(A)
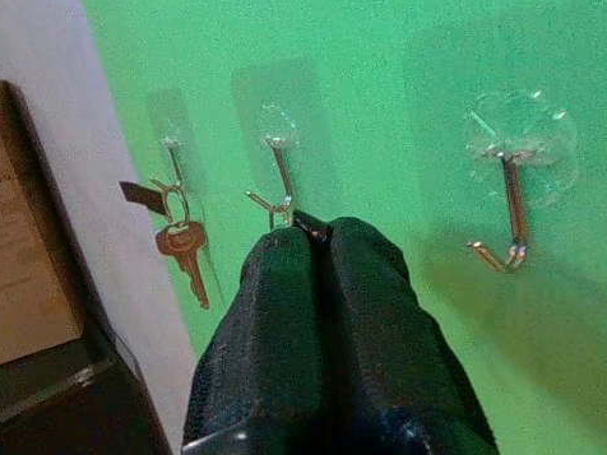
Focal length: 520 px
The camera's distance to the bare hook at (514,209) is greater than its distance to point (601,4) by 1.0 inches.
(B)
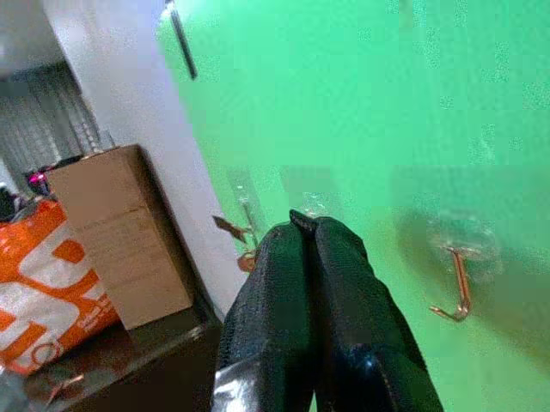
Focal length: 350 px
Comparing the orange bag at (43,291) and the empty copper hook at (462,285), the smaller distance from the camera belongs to the empty copper hook.
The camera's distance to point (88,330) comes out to 31.9 inches.
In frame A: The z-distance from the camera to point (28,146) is 28.6 inches.
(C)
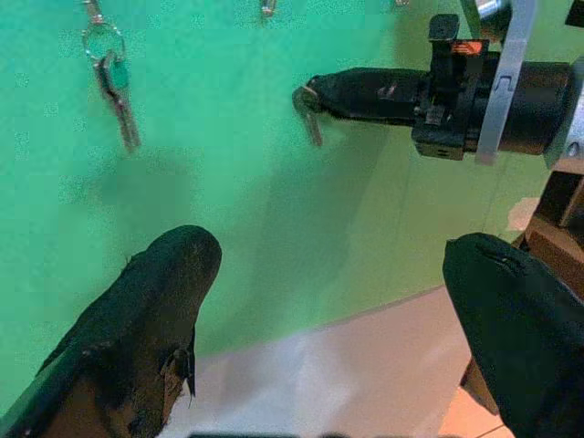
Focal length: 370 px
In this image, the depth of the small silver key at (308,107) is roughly 10.0 inches.
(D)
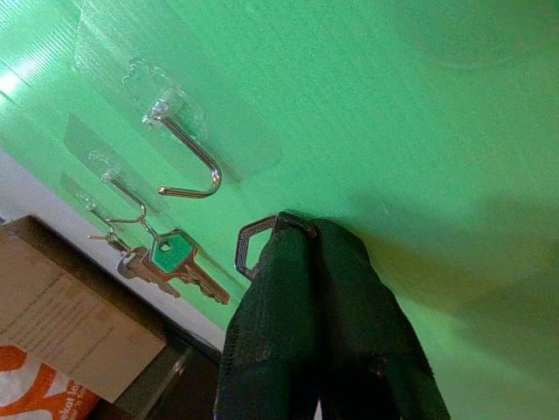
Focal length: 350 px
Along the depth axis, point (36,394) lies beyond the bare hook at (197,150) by 24.1 inches.
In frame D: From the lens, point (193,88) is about 3.4 inches away.
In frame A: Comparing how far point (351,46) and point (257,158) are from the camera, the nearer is point (351,46).
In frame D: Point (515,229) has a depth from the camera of 2.7 inches.
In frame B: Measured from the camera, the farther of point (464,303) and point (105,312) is point (105,312).
